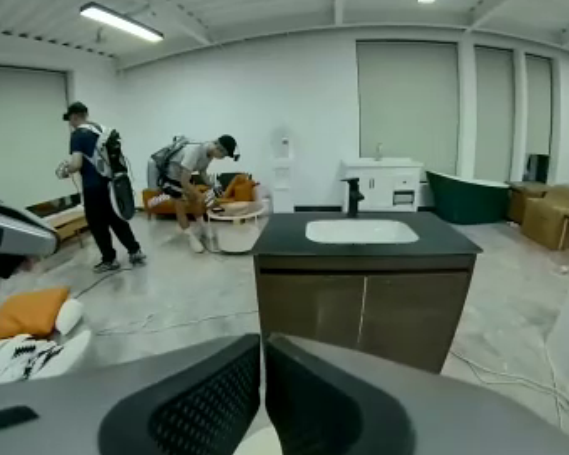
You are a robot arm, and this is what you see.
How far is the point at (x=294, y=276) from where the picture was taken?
2.8 feet
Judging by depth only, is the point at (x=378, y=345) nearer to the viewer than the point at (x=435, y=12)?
yes
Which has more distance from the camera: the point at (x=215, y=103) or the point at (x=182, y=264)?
the point at (x=215, y=103)
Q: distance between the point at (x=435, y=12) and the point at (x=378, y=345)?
13.2 feet
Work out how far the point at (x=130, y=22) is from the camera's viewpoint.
6.1 feet
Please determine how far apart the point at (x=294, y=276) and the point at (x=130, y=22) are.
9.6 feet
